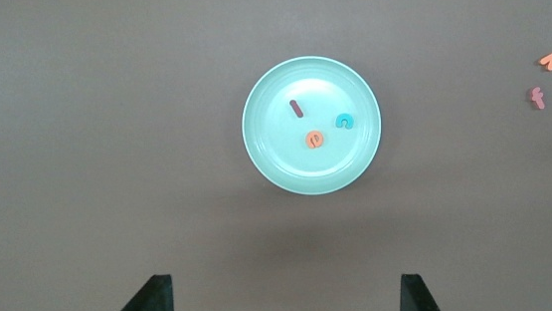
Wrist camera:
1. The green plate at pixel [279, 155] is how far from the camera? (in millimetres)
570 millimetres.
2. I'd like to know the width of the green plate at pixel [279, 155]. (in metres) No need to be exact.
0.20 metres.
